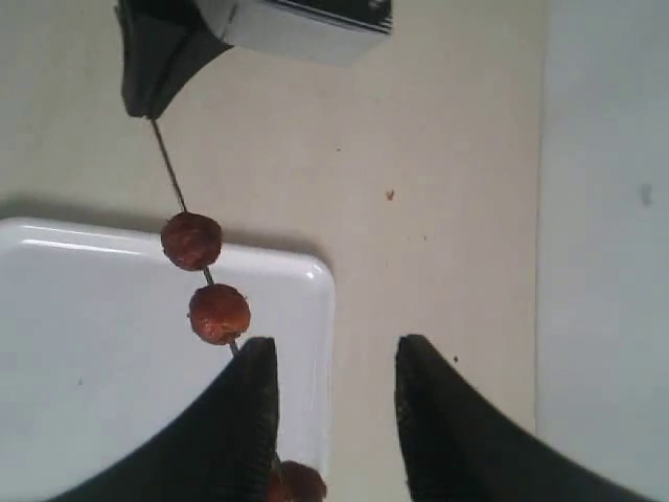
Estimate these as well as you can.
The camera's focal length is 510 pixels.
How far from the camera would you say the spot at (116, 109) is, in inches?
15.1
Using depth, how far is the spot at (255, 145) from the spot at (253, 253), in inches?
3.6
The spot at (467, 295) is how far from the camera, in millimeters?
521
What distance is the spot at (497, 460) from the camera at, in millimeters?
69
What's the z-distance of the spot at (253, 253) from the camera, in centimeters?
41.1
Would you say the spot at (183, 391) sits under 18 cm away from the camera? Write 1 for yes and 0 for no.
0
